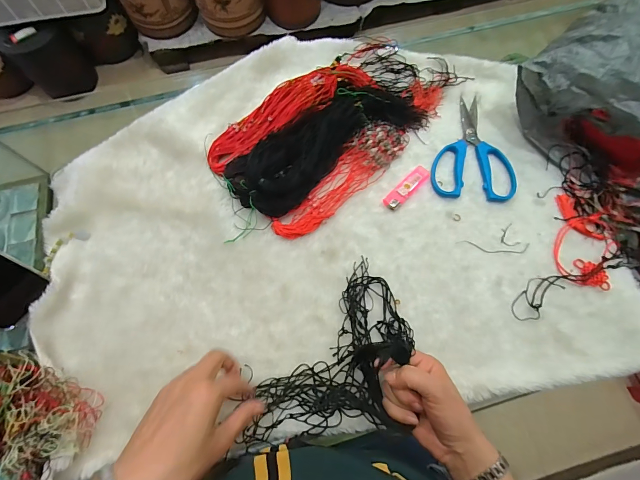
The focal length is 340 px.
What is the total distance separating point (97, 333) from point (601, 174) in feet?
2.342

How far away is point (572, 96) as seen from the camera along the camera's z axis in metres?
0.413

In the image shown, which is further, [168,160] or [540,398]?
[540,398]

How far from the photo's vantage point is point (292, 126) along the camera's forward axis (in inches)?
18.74

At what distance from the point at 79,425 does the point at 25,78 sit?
1.832 meters

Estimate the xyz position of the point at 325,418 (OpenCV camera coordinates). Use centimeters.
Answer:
(0.7, 20.2, 37.9)

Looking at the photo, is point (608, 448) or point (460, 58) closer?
point (460, 58)

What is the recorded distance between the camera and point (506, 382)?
0.396 m

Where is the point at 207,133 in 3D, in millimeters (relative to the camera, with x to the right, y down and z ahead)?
(-166, -157, 496)

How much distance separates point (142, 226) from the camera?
18.12 inches

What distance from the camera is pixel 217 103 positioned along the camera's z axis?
1.656 ft

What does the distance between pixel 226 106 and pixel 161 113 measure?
95 mm

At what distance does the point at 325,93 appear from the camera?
48.1 cm

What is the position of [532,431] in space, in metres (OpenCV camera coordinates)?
(0.748, 0.673, 1.181)

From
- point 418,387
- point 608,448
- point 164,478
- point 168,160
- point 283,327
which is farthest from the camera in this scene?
point 608,448

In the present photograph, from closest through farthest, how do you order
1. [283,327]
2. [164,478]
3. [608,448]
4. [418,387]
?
[164,478], [418,387], [283,327], [608,448]

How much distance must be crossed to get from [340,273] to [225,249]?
0.509ft

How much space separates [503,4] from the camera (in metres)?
1.535

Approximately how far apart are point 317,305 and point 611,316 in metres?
0.370

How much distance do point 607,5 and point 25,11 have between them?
1813mm

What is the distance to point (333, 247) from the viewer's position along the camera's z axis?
1.483 ft

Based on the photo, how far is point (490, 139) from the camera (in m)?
0.506

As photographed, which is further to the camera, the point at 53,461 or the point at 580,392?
the point at 580,392
